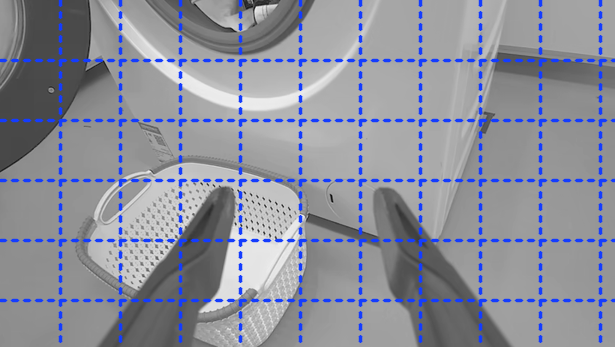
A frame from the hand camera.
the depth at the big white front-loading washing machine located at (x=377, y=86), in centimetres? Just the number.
40.9
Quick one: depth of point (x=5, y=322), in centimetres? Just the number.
55.6
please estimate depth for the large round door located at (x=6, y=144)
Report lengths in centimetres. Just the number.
45.0
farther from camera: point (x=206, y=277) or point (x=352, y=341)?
point (x=352, y=341)
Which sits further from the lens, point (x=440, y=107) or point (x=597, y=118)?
point (x=597, y=118)
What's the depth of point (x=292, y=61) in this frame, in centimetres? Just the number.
46.1
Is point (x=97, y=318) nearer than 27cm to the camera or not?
No.
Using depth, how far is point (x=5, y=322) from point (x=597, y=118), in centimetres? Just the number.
121.8
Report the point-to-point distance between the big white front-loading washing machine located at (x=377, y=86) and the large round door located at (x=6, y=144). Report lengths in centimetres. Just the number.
48.1
